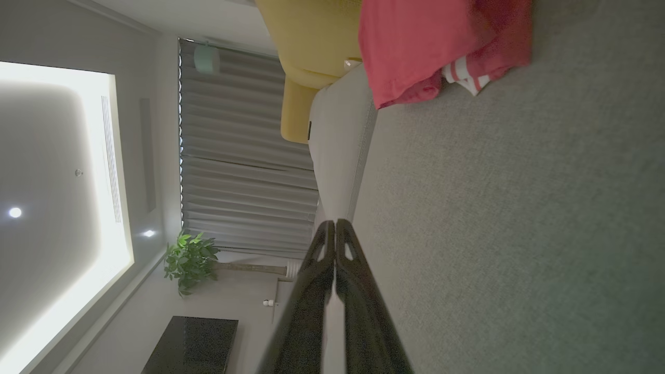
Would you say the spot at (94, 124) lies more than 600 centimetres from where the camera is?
nope

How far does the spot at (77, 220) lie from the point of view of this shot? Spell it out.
two hundred twenty-five centimetres

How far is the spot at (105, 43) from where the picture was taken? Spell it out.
two hundred thirty-four centimetres

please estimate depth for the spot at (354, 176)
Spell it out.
sixty-six centimetres

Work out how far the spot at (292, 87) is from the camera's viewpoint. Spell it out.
two hundred sixty-five centimetres

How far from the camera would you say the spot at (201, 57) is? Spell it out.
two hundred seventy-four centimetres

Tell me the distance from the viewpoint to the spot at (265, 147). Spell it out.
three hundred seventy-eight centimetres

